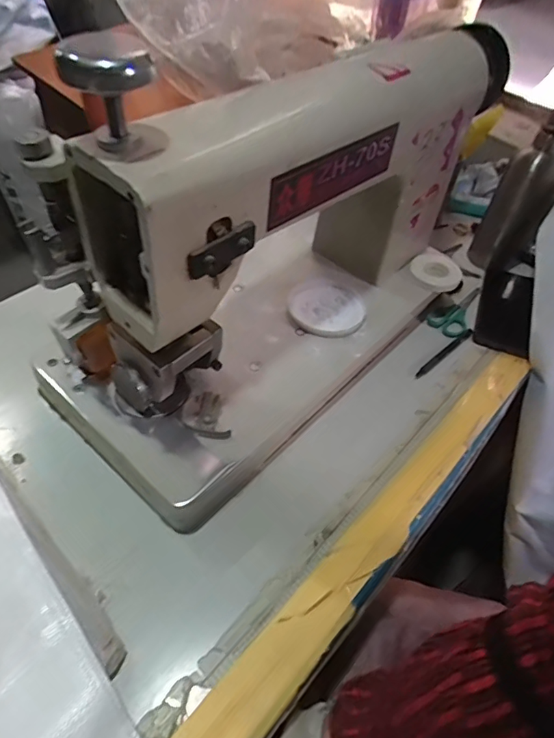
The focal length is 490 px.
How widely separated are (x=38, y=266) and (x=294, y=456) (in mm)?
297

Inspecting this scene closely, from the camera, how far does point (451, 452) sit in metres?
0.53

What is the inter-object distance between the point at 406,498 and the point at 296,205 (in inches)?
11.90

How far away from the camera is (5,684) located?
0.34 m

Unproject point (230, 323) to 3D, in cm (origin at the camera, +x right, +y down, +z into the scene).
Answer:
(-5.3, -5.2, 56.2)

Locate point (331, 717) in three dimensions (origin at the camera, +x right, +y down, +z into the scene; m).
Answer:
(0.043, 0.276, 0.388)

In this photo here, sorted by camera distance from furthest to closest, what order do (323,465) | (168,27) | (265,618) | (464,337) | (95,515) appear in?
(168,27) > (464,337) > (323,465) > (95,515) > (265,618)

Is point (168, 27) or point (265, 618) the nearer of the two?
point (265, 618)

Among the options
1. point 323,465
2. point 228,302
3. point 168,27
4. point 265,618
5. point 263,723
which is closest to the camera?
point 263,723

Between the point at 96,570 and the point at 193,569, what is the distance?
8.1 centimetres

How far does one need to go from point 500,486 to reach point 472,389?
19.8 cm

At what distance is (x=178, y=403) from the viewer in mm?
474

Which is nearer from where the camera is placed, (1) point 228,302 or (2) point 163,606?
(2) point 163,606

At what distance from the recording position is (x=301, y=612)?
0.40 meters

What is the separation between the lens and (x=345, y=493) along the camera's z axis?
1.606ft

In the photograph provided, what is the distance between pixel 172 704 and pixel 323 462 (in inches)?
9.86

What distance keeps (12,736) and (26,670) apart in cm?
3.8

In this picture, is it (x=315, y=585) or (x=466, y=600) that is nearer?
(x=315, y=585)

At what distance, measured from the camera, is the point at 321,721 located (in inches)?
15.76

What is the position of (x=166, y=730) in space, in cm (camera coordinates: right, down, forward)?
(-7.9, 26.0, 35.1)

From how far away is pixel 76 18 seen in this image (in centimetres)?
168.0

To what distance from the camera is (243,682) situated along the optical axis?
1.213ft

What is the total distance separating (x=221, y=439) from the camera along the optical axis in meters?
0.45
